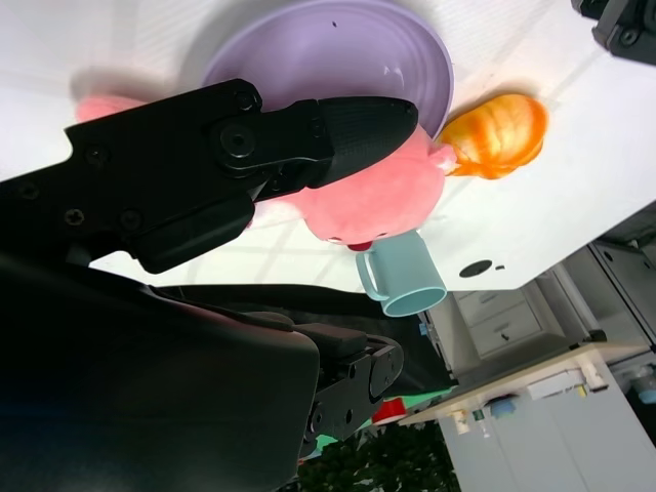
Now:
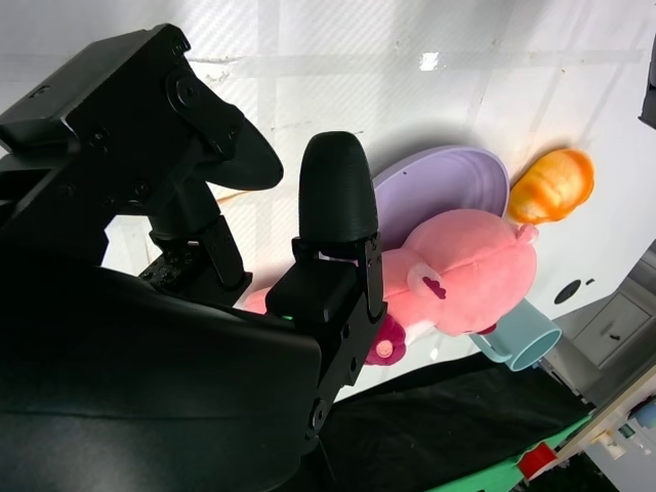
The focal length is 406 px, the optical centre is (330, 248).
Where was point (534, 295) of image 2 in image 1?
[441, 256]
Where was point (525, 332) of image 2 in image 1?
[411, 279]
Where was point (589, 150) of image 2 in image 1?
[554, 114]
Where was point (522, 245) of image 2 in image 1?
[431, 165]
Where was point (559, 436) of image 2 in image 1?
[416, 397]
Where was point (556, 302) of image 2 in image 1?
[460, 275]
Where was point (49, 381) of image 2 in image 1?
on the gripper
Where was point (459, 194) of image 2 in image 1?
[397, 91]
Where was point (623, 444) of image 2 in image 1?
[471, 424]
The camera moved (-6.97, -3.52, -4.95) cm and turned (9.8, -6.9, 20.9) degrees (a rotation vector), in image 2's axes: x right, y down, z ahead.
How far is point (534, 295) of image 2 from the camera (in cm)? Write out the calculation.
Match in image 1: (441, 256)
Lens distortion: small
Corrected for the turn = (441, 256) rotated by (-9.8, 6.9, -20.9) degrees = (504, 275)
Parallax in x = 504 − 534 = -30 px
Pixels from centre = 504 − 330 = 174 px
Depth = (focal length × move right − pixels from centre × move ahead) / parallax = (406 × (-6.97) − 174 × (-4.95)) / (-30) = (-2829.82 − (-861.3)) / (-30) = -1968.52 / (-30) = 65.6 cm
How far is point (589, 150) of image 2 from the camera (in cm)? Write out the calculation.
Match in image 1: (554, 114)
Lens distortion: small
Corrected for the turn = (554, 114) rotated by (-9.8, 6.9, -20.9) degrees = (553, 101)
Parallax in y = 101 − 150 = -49 px
Pixels from centre = 101 − 248 = -147 px
Depth = (focal length × move down − pixels from centre × move ahead) / parallax = (406 × (-3.52) − (-147) × (-4.95)) / (-49) = (-1429.12 − 727.65) / (-49) = -2156.77 / (-49) = 44.0 cm
